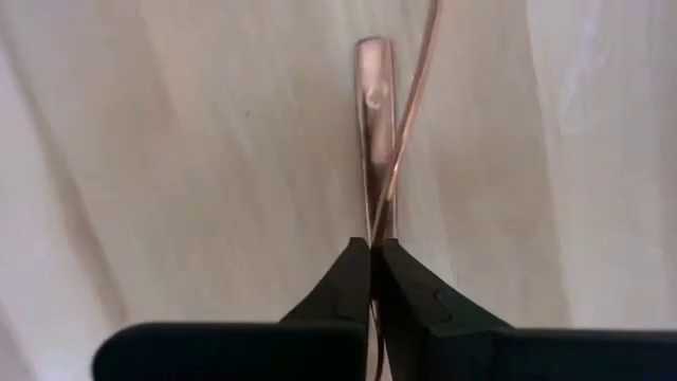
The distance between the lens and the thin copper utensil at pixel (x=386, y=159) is 13.1 cm.
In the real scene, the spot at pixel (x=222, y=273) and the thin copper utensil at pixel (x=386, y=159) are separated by 8.1 cm, point to point.
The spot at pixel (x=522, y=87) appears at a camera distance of 13.2 cm.
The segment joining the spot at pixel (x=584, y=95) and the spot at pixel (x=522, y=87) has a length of 2.6 cm.
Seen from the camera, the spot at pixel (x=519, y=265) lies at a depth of 14.6 cm.
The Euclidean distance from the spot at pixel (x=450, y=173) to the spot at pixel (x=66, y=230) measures 15.5 cm.
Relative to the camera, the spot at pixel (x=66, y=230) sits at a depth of 13.4 cm.
